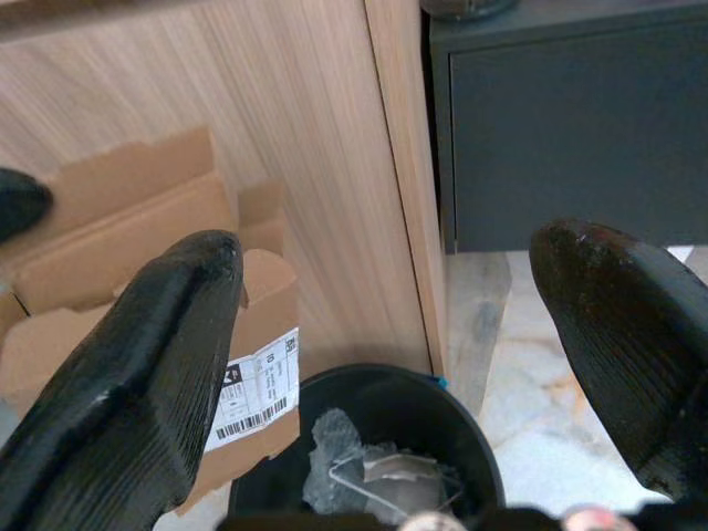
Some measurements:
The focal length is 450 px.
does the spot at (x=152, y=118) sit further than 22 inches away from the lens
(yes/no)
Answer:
no
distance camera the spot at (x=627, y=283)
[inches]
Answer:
2.7 inches
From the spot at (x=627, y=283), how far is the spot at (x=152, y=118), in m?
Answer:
0.330 metres
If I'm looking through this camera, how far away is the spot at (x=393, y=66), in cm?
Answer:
27.0 centimetres
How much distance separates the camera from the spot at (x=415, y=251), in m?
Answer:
0.413 metres
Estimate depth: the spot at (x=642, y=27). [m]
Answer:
0.390 metres
